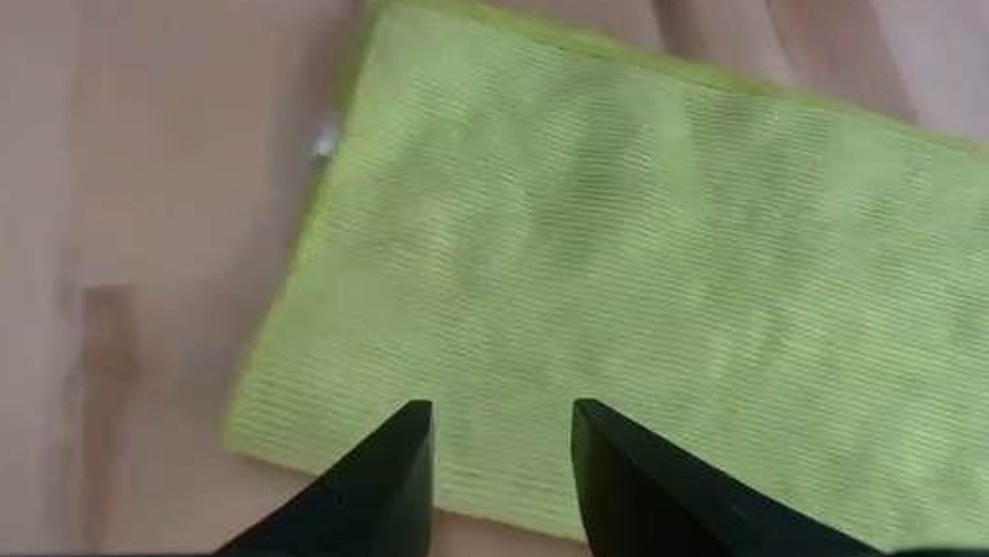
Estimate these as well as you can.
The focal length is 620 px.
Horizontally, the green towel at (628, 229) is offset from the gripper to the right.
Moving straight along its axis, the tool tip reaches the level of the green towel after 8 centimetres.
